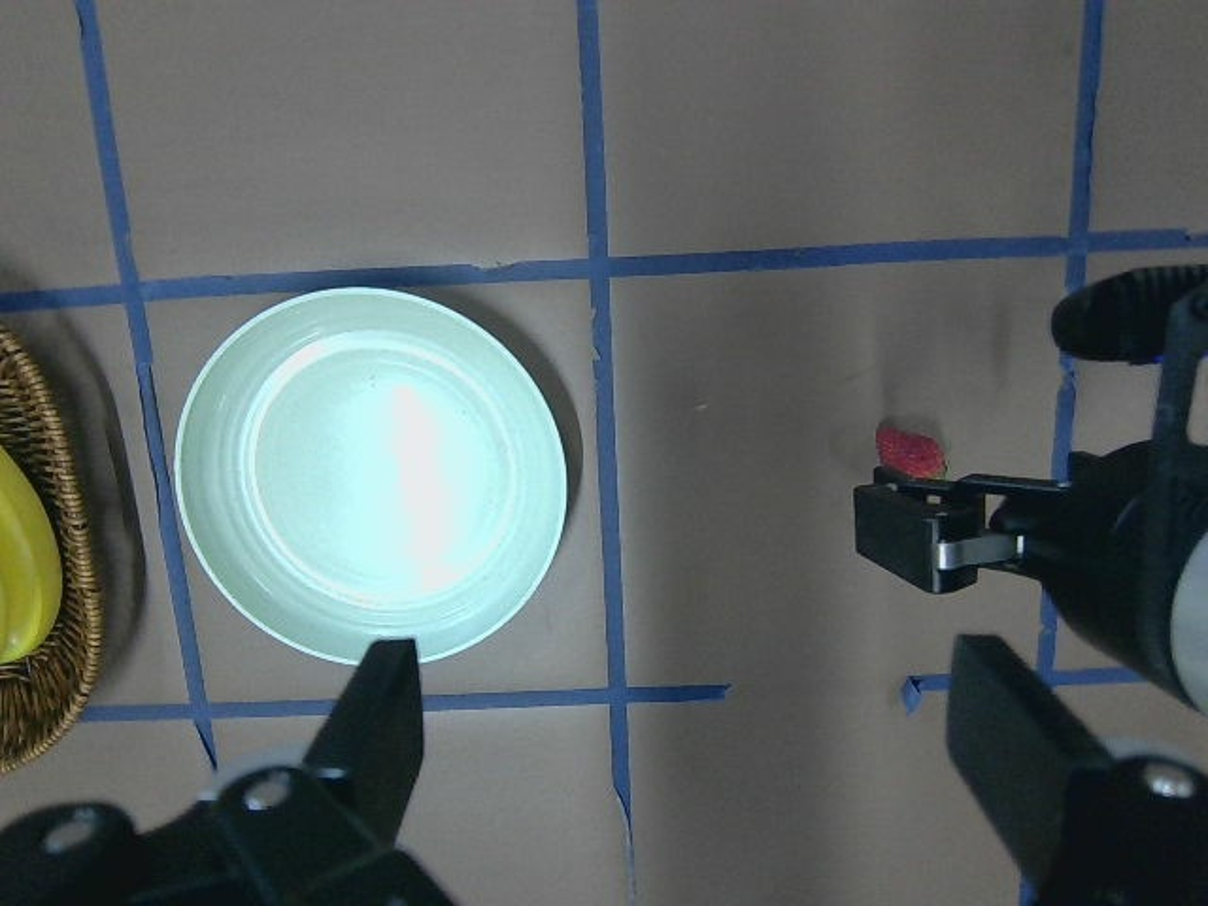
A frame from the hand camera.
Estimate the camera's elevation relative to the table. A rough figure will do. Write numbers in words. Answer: four hundred fifty-two millimetres
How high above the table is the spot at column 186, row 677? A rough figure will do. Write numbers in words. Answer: zero millimetres
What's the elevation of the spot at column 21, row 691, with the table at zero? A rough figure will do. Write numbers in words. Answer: fifteen millimetres
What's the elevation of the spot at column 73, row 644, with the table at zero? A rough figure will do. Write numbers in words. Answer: twenty-five millimetres
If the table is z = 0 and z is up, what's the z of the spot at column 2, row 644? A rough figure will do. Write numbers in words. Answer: fifty-two millimetres
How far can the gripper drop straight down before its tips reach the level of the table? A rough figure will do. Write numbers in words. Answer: three hundred six millimetres
